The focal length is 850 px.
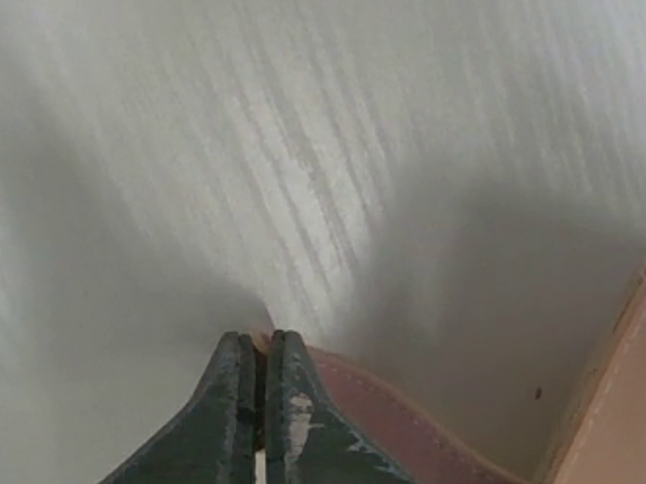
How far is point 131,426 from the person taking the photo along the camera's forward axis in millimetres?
150

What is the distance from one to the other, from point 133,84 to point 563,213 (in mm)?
85

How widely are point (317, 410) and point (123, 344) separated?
0.06 meters

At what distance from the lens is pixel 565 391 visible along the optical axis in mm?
175

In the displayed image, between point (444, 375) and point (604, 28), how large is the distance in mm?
72

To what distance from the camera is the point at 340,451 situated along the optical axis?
0.299ft

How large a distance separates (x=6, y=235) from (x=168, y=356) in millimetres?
35

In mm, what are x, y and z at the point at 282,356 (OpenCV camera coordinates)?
(-6, 17, 127)

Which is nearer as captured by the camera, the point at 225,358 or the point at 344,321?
the point at 225,358

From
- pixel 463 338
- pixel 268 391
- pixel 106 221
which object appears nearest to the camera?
pixel 268 391

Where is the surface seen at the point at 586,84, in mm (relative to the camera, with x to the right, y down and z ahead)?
(49, -29, 161)

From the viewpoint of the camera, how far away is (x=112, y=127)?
13.7 centimetres

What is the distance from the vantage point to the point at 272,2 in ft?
0.46

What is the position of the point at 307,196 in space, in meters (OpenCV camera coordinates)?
(-0.003, -0.008, 0.150)

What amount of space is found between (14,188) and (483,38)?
0.280 ft

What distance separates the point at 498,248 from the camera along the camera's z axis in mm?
163

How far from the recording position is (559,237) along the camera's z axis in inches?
6.57

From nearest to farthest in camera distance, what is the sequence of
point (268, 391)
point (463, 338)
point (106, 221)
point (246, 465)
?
point (246, 465) → point (268, 391) → point (106, 221) → point (463, 338)

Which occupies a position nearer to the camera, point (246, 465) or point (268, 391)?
point (246, 465)

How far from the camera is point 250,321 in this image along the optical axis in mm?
152

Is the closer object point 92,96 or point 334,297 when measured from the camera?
point 92,96

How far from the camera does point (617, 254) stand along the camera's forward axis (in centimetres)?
17.2

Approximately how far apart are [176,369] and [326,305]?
30 mm
